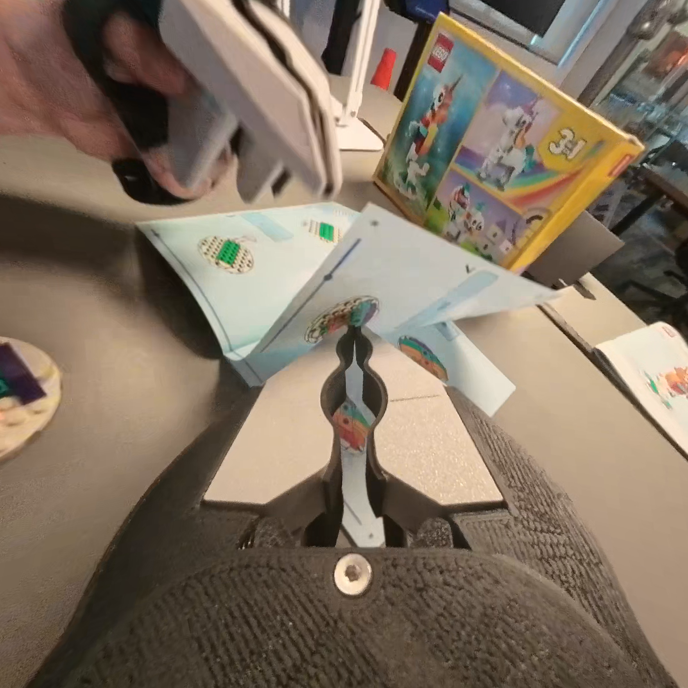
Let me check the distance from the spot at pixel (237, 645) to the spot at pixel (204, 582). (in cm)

1.1 cm

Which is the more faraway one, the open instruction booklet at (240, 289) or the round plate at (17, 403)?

the open instruction booklet

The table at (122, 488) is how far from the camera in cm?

13.0 cm

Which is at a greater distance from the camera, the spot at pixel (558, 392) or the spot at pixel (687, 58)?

the spot at pixel (687, 58)

